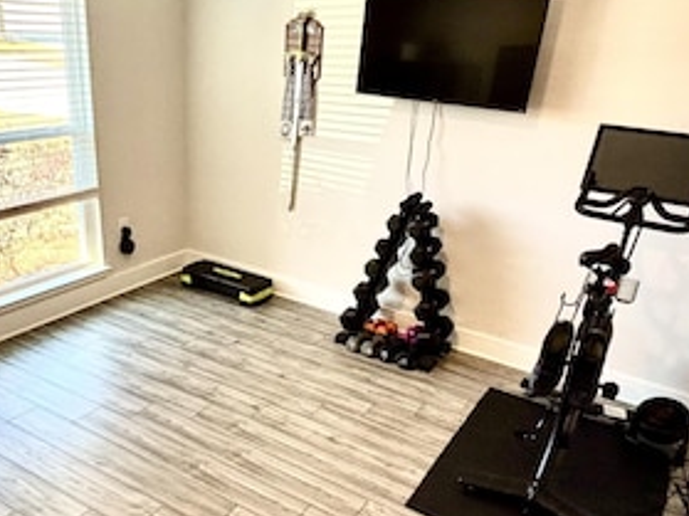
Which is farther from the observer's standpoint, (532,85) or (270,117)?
(270,117)

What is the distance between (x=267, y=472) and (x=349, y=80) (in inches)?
91.2

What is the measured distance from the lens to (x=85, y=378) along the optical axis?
313cm

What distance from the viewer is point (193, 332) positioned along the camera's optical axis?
378 cm

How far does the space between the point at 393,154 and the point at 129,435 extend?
2156mm

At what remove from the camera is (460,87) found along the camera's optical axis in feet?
11.1

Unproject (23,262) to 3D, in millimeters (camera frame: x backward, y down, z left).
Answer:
(-3607, 42, 1927)

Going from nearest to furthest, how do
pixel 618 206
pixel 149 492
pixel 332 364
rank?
pixel 149 492
pixel 618 206
pixel 332 364

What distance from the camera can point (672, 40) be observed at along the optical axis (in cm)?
310

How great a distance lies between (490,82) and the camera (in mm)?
3313

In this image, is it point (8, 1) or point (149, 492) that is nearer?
point (149, 492)

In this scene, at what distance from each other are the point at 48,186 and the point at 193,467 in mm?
2005

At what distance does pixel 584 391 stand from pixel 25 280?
10.1 ft

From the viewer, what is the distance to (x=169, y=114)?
4.33m

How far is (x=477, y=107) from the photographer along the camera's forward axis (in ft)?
11.2

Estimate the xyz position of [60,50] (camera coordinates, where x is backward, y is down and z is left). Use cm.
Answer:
(-353, -112, 159)

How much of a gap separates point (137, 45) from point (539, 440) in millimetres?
3225

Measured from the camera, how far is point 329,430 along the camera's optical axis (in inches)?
115

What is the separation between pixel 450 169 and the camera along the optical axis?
3.67m

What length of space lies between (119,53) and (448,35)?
1923 mm

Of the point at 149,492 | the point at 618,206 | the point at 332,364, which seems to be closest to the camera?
the point at 149,492

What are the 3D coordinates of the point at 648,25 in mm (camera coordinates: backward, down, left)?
(-3127, -994, -1314)

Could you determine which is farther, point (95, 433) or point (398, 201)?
point (398, 201)
